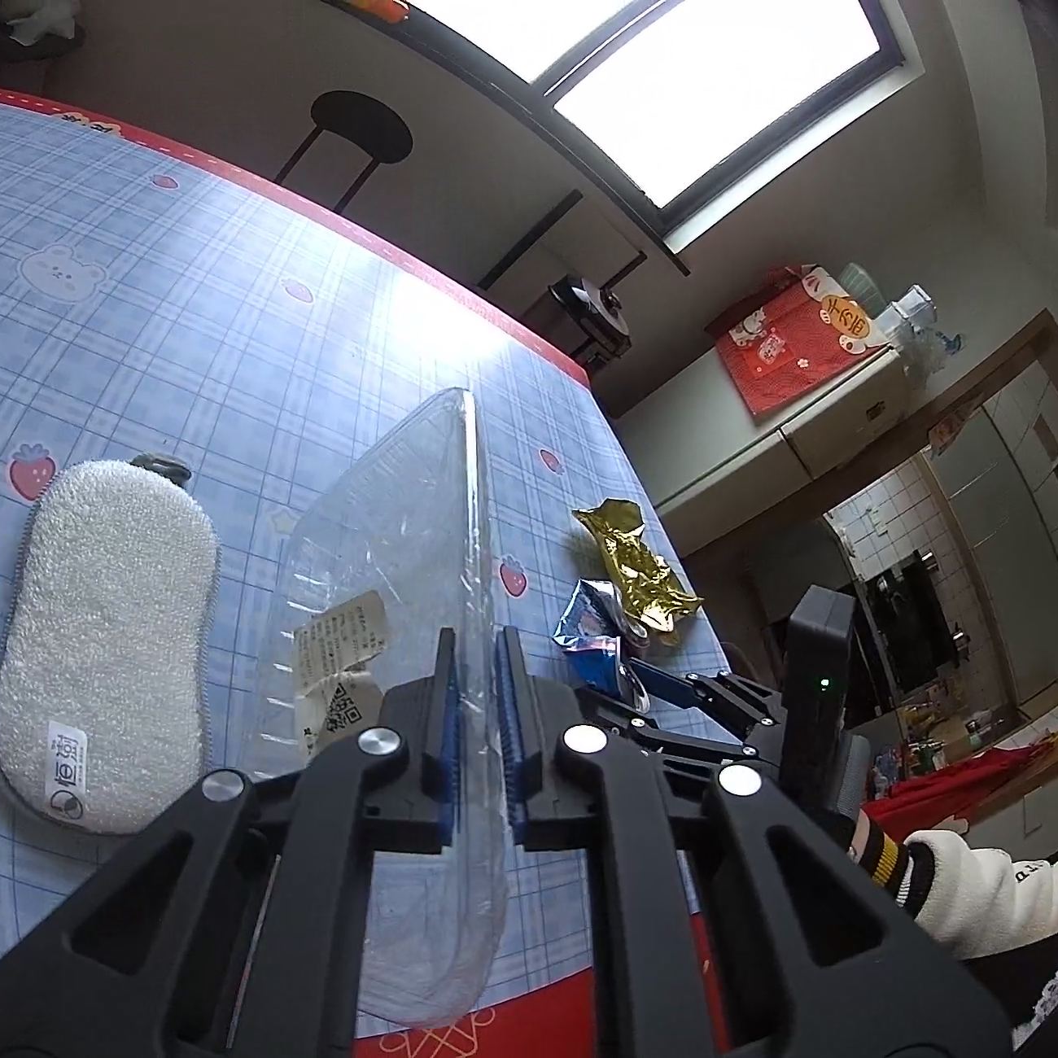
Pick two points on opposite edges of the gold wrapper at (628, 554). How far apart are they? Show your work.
Real size ≈ 12.3 cm
Endpoints: (597, 507), (675, 623)
Size in pixels = √((675 − 597)² + (623 − 507)²) = 140 px
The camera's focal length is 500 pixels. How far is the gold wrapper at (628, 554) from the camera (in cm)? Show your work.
Depth = focal length × real size / size in pixels = 500 × 12.3 / 140 = 43.9 cm
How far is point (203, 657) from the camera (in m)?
0.178
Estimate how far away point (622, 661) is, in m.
0.303
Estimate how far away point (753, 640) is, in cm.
283.1
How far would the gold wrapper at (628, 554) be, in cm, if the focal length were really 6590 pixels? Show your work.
Depth = focal length × real size / size in pixels = 6590 × 12.3 / 140 = 579.0 cm
